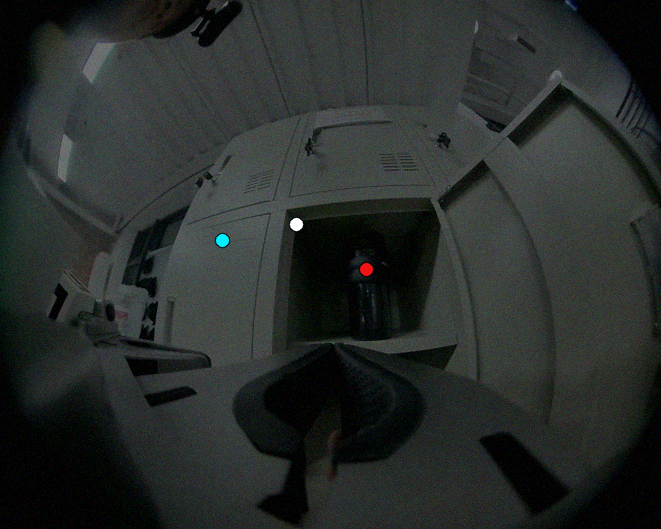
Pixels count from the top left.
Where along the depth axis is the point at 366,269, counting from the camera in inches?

11.1in

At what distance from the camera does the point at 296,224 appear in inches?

12.0in

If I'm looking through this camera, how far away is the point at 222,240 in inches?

10.2in

